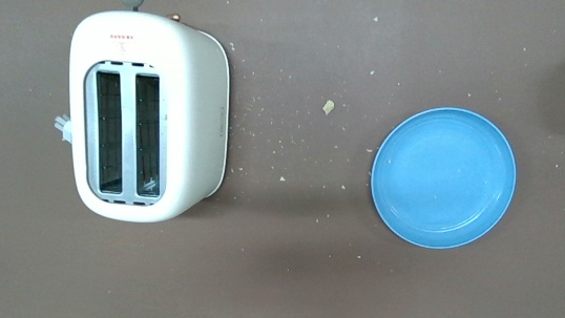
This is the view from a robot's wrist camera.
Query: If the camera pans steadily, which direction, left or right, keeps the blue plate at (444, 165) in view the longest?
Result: right
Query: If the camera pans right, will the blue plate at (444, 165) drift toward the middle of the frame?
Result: yes
